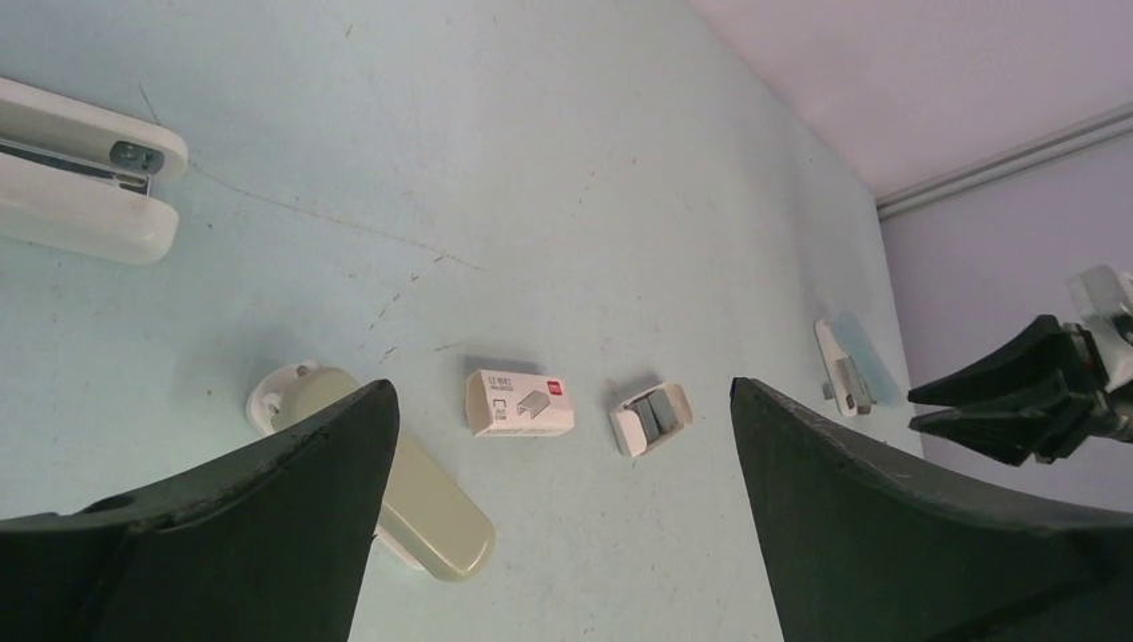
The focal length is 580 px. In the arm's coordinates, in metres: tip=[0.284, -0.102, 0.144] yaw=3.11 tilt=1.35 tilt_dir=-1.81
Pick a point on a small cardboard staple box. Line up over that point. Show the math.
Small cardboard staple box: at (517, 404)
Where the gripper would land: (344, 454)
Error right in the image ≈ 0.074 m
Error up in the image ≈ 0.030 m
Image right, in the arm's axes = (cos(yaw), sin(yaw)) = (cos(3.11), sin(3.11)) = (-1.000, 0.032)
Image up, in the arm's axes = (-sin(yaw), cos(yaw)) = (-0.032, -1.000)
Move = error right · image right + error up · image up = 0.074 · (-1.000, 0.032) + 0.030 · (-0.032, -1.000) = (-0.075, -0.028) m
New position = tip + move = (0.284, -0.102) + (-0.075, -0.028) = (0.209, -0.130) m
Distance to move = √((-0.075)² + (-0.028)²) = 0.080 m
Lined up to begin with (within 0.02 m)? 0.080 ≥ 0.02, so no
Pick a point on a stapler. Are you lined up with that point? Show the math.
Stapler: at (84, 157)
Where the gripper would land: (344, 454)
Error right in the image ≈ -0.111 m
Error up in the image ≈ 0.087 m
Image right, in the arm's axes = (cos(yaw), sin(yaw)) = (cos(3.11), sin(3.11)) = (-1.000, 0.032)
Image up, in the arm's axes = (-sin(yaw), cos(yaw)) = (-0.032, -1.000)
Move = error right · image right + error up · image up = -0.111 · (-1.000, 0.032) + 0.087 · (-0.032, -1.000) = (0.108, -0.091) m
New position = tip + move = (0.284, -0.102) + (0.108, -0.091) = (0.392, -0.193) m
Distance to move = √(0.108² + (-0.091)²) = 0.141 m
Lined up (within 0.02 m)? 0.141 ≥ 0.02, so no
